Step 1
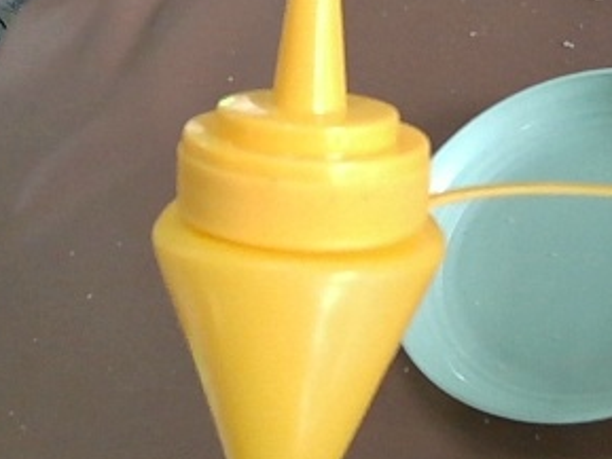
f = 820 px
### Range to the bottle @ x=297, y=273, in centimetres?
About 11.3 centimeters

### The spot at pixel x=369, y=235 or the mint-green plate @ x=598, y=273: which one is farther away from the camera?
The mint-green plate @ x=598, y=273

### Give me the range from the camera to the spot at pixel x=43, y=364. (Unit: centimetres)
About 59.5 centimeters

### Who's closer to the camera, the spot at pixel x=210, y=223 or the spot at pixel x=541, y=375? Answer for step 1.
The spot at pixel x=210, y=223

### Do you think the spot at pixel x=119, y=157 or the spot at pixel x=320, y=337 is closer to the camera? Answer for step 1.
The spot at pixel x=320, y=337

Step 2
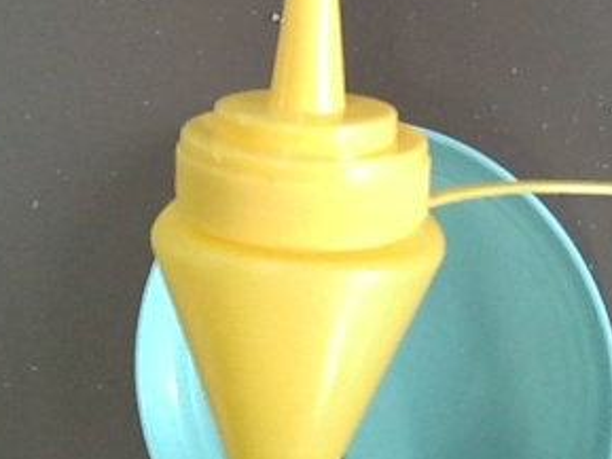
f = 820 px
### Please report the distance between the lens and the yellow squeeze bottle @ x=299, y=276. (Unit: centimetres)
About 11.3 centimeters

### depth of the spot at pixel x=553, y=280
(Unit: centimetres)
About 28.5 centimeters

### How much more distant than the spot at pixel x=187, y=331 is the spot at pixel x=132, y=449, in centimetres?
About 26.9 centimeters

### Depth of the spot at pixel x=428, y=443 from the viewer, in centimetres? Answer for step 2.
About 31.8 centimeters

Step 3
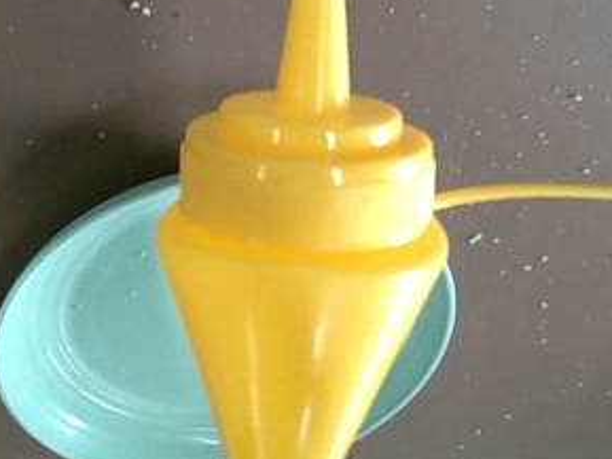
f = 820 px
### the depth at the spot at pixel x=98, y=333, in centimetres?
About 36.7 centimeters

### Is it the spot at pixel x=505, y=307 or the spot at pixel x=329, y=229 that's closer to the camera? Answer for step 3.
The spot at pixel x=329, y=229

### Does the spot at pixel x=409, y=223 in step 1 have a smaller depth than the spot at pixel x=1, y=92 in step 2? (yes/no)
Yes

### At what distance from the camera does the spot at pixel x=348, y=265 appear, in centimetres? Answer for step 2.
About 11.5 centimeters

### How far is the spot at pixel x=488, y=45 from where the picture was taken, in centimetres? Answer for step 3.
About 31.1 centimeters

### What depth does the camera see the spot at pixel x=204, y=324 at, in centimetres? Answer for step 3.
About 11.9 centimeters

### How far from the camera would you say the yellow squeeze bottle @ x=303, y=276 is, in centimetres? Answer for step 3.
About 11.3 centimeters

